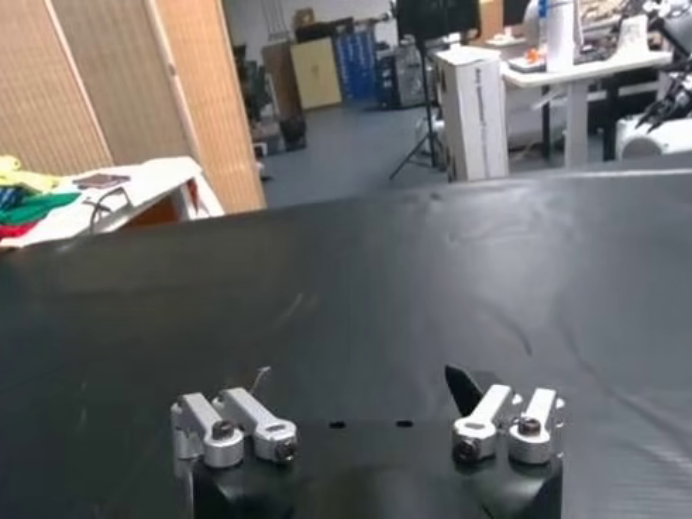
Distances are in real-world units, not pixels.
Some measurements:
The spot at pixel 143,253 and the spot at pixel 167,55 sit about 71 in from each other.
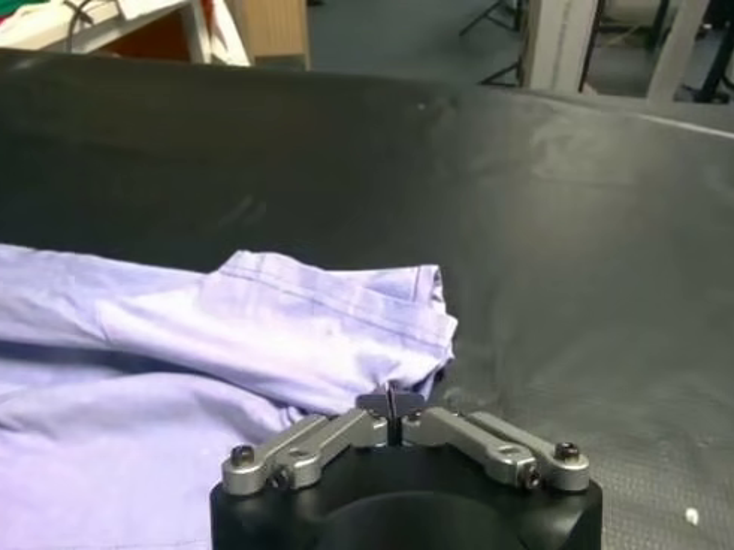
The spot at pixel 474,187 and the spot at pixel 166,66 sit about 18 in from each other.
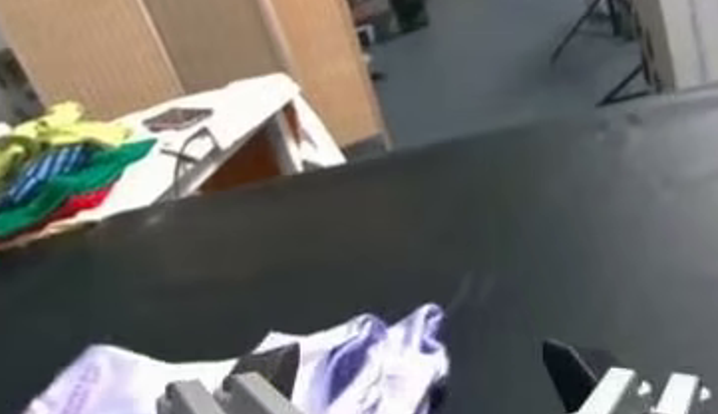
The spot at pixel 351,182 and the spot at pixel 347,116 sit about 86 in from each other.
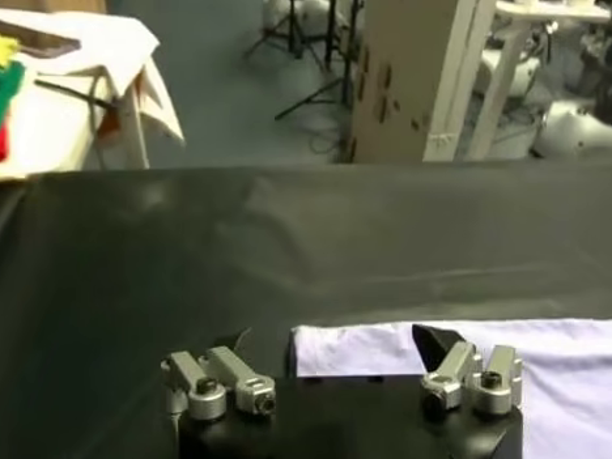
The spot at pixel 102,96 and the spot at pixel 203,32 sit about 128 in from each other.
